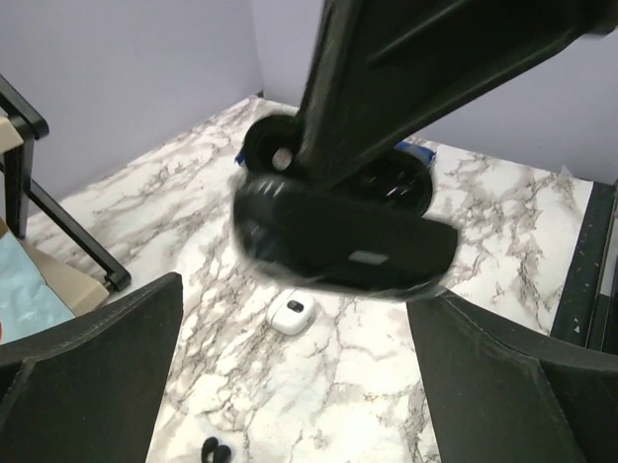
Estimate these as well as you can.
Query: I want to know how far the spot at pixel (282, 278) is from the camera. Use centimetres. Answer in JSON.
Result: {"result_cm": 9.6}
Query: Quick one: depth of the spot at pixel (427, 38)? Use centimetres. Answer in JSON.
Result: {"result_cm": 10.2}
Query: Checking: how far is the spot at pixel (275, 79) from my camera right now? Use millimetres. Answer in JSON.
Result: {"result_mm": 914}
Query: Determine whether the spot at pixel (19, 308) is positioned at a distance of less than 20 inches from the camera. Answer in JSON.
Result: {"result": true}
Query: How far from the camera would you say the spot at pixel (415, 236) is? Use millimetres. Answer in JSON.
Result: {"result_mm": 103}
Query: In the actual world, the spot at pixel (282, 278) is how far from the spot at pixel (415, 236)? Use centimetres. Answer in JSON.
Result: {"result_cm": 3.7}
